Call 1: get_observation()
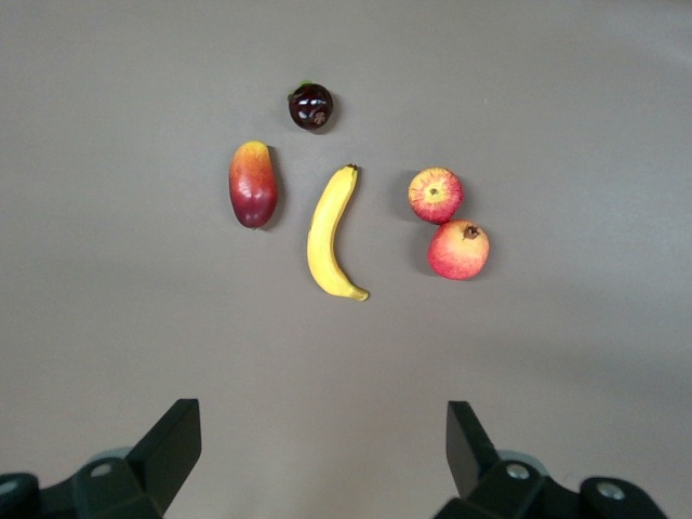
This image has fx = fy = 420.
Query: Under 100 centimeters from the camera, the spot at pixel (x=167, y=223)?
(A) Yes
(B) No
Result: A
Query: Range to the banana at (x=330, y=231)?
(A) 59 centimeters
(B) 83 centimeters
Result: A
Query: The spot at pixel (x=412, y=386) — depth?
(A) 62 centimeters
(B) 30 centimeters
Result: A
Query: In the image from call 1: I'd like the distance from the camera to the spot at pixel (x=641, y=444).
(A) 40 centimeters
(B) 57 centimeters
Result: B
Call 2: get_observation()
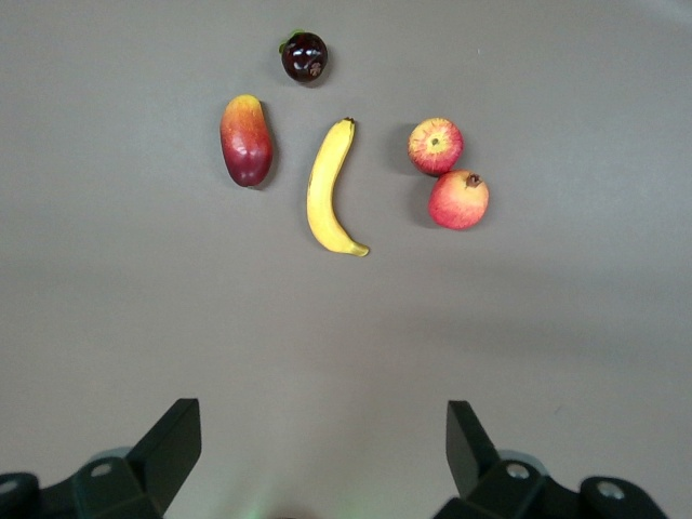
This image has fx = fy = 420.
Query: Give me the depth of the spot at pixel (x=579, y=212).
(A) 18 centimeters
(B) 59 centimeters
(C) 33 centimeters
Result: B
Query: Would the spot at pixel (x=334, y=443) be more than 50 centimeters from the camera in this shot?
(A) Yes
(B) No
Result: A
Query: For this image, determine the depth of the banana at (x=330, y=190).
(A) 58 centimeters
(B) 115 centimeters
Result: A
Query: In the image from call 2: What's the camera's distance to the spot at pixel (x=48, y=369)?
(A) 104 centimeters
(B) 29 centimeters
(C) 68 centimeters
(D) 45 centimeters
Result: C
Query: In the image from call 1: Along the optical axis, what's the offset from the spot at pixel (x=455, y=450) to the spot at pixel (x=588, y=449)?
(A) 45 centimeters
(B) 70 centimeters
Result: A
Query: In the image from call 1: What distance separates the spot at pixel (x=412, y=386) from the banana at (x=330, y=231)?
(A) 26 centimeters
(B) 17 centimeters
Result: A
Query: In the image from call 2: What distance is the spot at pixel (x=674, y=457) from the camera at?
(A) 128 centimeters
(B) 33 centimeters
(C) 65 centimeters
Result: C
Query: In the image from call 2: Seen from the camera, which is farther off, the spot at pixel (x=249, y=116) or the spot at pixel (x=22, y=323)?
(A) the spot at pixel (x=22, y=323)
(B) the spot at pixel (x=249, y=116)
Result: A
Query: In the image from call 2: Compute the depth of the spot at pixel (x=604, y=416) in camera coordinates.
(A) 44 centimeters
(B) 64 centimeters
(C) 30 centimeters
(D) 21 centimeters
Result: B
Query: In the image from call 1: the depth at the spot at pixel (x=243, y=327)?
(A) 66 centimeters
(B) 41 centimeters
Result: A
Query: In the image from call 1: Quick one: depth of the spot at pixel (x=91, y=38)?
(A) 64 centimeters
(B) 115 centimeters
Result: A
